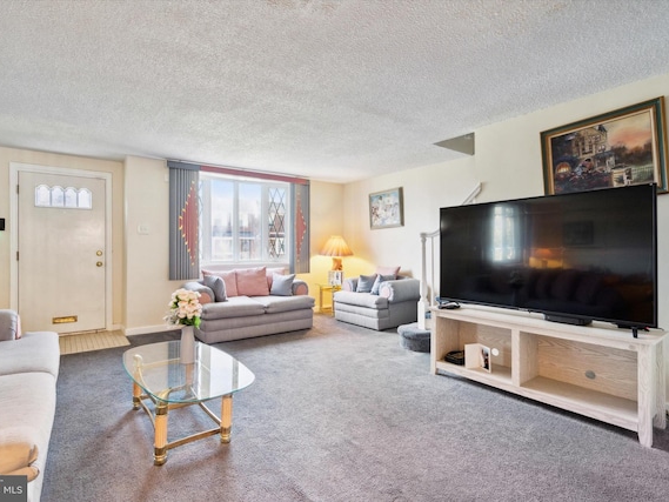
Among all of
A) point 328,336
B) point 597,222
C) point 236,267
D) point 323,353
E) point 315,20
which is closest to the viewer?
point 315,20

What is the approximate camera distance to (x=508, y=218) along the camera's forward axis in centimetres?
267

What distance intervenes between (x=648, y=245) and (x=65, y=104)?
418 cm

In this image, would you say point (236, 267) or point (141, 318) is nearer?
point (141, 318)

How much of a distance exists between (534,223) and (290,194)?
4077 mm

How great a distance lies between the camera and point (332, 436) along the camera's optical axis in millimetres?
2056

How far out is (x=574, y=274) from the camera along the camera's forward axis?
2.35 m

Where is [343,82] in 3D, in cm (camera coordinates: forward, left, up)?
(251, -6, 120)

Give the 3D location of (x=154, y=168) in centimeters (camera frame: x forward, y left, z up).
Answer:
(458, 238, 109)

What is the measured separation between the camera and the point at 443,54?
2.16 m

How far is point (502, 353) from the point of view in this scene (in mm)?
2957

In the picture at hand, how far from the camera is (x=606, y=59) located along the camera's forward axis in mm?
2242

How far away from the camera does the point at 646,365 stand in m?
2.01

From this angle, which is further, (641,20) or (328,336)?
(328,336)

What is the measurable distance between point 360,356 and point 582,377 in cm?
181

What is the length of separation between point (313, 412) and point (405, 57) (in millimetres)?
2349

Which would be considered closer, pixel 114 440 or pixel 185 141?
pixel 114 440

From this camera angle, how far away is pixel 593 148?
2.70 m

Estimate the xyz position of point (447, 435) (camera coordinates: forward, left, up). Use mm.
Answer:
(2094, -659, -1083)

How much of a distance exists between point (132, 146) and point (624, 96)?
460cm

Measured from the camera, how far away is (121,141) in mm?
3775

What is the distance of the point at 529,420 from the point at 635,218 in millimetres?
1383

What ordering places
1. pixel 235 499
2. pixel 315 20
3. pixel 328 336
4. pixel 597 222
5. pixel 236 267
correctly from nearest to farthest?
pixel 235 499 → pixel 315 20 → pixel 597 222 → pixel 328 336 → pixel 236 267
